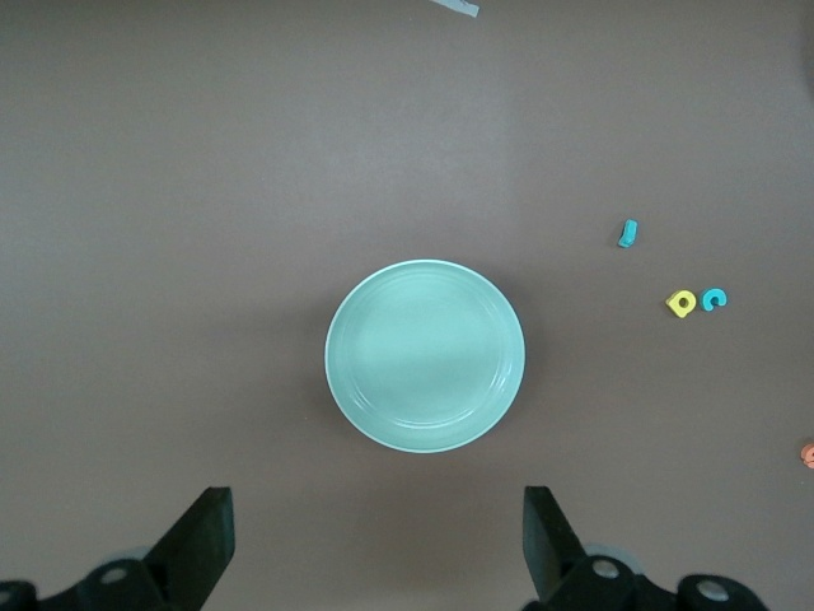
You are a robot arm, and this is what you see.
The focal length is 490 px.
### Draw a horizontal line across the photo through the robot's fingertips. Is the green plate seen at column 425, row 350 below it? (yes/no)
No.

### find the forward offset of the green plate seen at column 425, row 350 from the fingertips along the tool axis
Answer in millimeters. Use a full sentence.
The approach depth from the fingertips to the green plate seen at column 425, row 350 is about 340mm.

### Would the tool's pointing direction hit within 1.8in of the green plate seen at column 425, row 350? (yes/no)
yes

